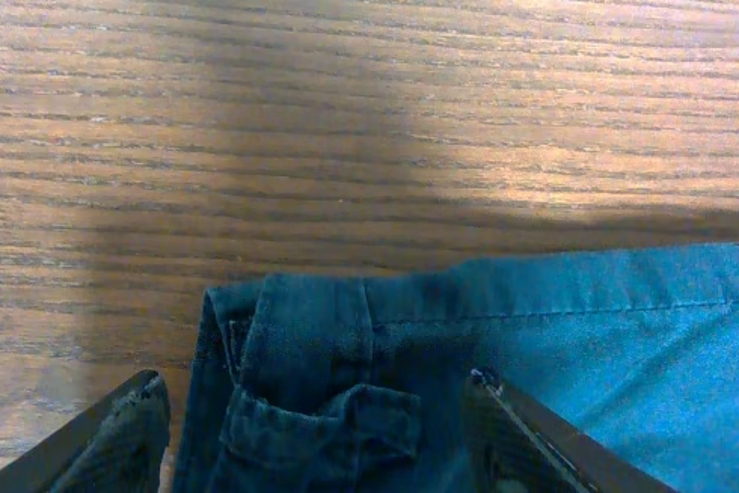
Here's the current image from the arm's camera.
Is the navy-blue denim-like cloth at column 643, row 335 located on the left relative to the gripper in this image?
Nope.
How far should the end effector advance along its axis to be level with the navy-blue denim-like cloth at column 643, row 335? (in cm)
Around 2.8cm.
